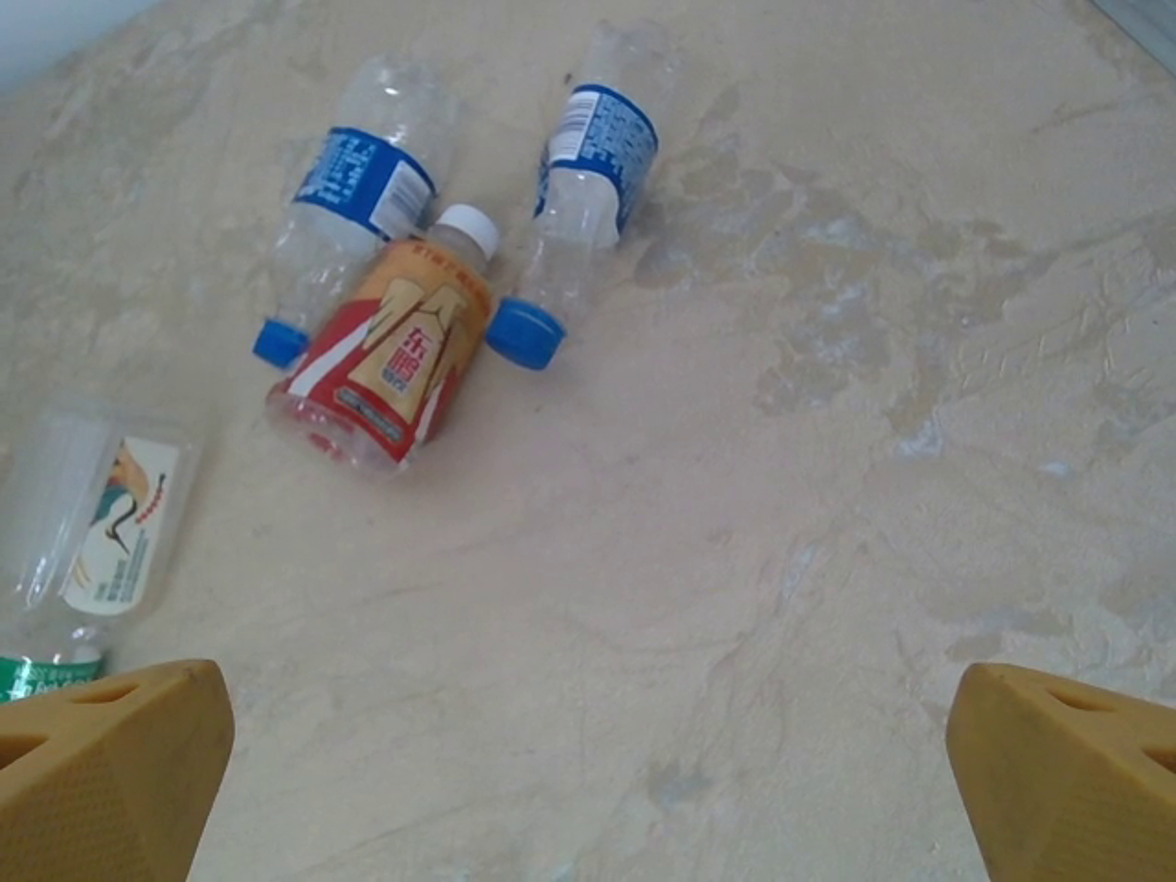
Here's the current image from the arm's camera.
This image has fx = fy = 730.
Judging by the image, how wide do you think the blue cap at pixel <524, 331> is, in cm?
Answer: Best guess: 2.8 cm.
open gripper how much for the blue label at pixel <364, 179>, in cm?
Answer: Something like 5.2 cm.
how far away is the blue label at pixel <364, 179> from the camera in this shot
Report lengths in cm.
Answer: I'd estimate 32.7 cm.
